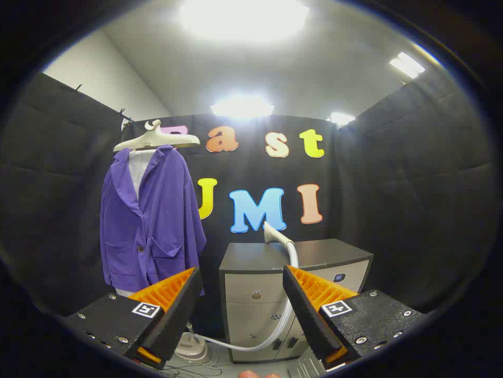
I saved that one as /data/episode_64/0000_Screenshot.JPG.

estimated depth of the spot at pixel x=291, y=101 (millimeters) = 2479
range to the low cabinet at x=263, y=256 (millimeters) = 538
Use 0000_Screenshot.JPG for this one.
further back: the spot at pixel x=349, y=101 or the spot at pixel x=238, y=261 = spot at pixel x=349, y=101
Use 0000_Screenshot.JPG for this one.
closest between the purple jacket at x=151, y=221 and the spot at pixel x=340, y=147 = purple jacket at x=151, y=221
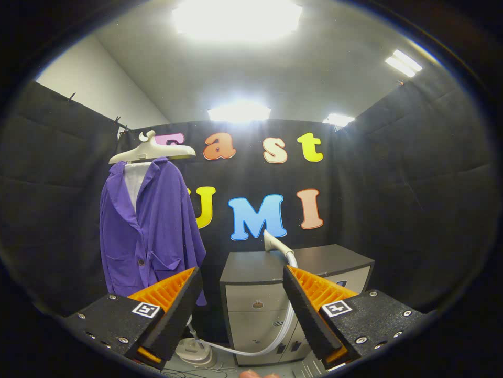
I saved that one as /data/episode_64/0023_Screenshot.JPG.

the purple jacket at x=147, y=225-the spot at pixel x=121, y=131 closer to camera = purple jacket at x=147, y=225
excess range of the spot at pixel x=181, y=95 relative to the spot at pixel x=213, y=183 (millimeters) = 1037
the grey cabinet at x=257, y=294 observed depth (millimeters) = 414
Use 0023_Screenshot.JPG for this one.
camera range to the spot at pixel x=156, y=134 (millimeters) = 1042
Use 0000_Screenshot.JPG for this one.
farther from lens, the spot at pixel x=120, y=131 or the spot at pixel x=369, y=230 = spot at pixel x=120, y=131
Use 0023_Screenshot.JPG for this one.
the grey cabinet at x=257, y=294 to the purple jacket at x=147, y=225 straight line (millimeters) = 411
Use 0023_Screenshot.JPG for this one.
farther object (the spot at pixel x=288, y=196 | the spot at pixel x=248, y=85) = spot at pixel x=248, y=85
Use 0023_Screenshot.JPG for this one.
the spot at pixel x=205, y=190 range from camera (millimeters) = 1031
